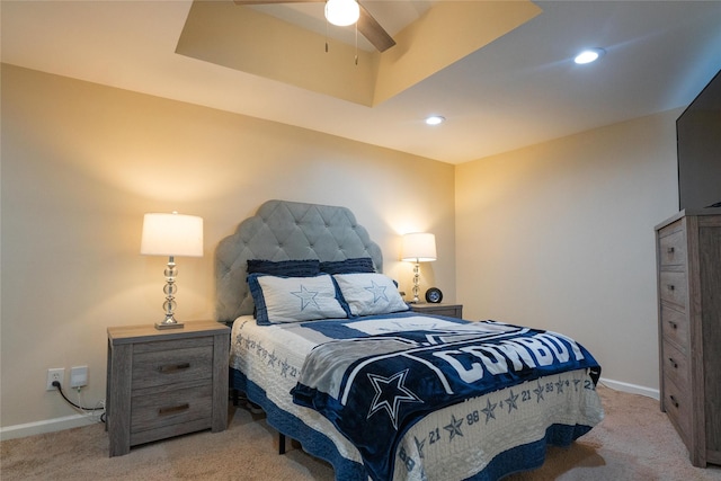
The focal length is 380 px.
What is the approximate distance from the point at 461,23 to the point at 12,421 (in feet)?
11.7

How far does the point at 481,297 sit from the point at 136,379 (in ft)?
11.1

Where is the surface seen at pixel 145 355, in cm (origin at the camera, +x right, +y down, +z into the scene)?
(-124, 66, 219)

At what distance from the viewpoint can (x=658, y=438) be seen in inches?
89.5

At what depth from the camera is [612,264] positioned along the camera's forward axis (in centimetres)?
326

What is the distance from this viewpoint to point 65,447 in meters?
2.15

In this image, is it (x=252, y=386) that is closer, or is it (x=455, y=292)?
(x=252, y=386)

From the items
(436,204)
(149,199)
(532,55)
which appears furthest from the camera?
(436,204)

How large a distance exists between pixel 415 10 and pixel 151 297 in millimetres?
2686

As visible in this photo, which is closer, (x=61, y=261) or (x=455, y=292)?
(x=61, y=261)

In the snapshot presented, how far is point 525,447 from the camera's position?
1754 mm

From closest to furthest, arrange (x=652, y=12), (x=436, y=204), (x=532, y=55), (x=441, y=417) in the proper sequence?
(x=441, y=417), (x=652, y=12), (x=532, y=55), (x=436, y=204)

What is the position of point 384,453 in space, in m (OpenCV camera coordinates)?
(0.08, 0.72, 1.28)

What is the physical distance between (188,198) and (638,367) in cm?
380

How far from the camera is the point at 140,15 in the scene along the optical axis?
191cm

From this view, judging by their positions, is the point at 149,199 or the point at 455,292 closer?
the point at 149,199

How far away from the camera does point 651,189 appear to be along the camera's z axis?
3.06 m

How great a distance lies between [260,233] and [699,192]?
3.14 meters

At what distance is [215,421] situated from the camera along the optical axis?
7.70 ft

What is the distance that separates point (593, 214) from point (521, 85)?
4.97 feet

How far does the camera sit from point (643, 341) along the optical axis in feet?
10.0

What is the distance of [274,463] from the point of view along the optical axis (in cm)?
197

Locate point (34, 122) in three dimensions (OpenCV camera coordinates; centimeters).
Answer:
(-205, -74, 238)
